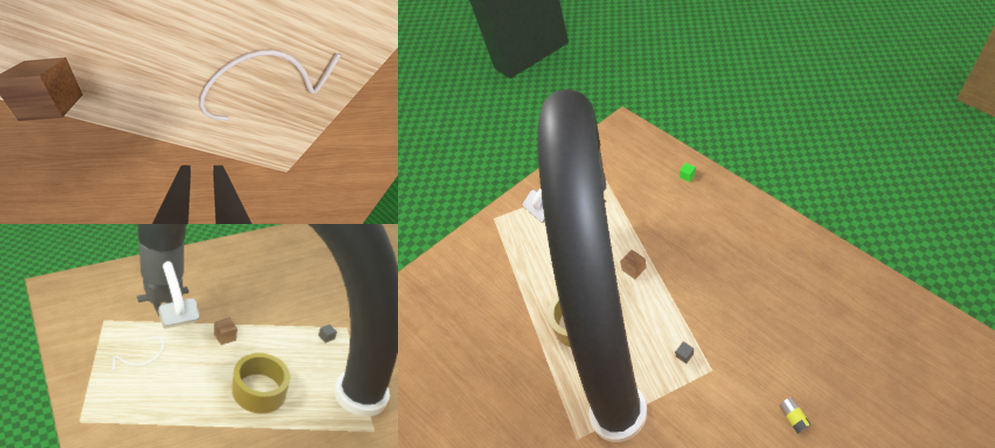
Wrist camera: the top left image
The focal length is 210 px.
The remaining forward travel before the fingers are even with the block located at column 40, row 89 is 5.2 centimetres.
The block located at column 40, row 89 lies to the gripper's left.
